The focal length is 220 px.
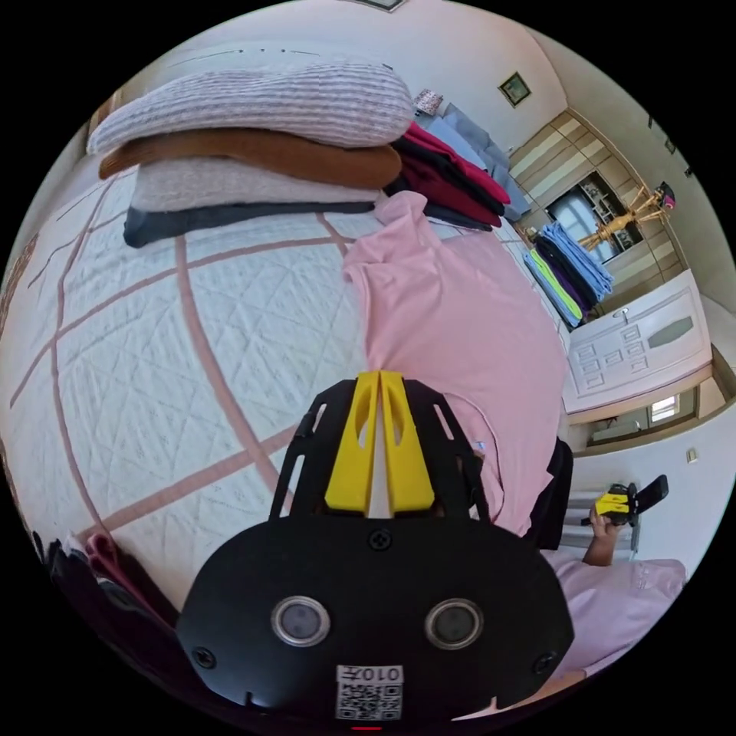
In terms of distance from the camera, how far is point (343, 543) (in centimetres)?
4.6

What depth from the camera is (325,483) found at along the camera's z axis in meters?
0.067

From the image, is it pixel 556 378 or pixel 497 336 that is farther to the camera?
pixel 556 378

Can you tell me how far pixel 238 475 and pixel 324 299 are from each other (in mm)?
238

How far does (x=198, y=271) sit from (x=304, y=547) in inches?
12.64

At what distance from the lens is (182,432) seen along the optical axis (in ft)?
0.544

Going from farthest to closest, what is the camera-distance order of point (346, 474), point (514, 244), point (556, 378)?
point (514, 244) → point (556, 378) → point (346, 474)

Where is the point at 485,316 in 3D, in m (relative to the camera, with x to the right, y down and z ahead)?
(0.269, -0.139, 0.448)

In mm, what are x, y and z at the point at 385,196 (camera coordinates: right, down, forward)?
(41, -468, 448)

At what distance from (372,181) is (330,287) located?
0.770ft

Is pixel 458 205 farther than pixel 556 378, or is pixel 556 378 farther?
pixel 556 378

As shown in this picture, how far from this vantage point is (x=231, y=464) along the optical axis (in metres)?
0.180

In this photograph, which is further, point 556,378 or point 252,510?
point 556,378

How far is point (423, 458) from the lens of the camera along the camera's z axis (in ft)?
0.246

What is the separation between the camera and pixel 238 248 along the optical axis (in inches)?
9.58

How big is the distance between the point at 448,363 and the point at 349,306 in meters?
0.184

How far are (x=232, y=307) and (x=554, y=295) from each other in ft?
4.517

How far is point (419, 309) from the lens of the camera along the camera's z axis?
34.8 centimetres

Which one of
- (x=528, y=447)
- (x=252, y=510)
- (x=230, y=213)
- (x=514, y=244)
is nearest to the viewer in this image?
(x=252, y=510)

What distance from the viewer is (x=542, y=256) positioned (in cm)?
81.1

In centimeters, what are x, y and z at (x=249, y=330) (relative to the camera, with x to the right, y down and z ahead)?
(-14.0, -5.3, 22.6)

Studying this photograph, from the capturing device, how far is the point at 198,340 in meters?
0.196

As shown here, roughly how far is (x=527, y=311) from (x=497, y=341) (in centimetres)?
33.7
